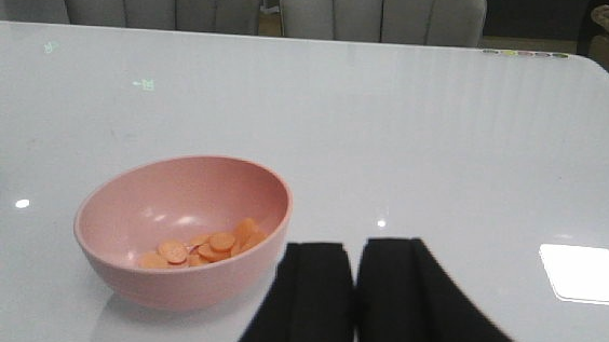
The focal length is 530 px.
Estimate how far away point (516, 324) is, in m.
0.346
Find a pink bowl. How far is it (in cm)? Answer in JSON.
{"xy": [184, 196], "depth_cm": 41.0}
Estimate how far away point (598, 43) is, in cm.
158.6
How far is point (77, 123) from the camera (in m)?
0.583
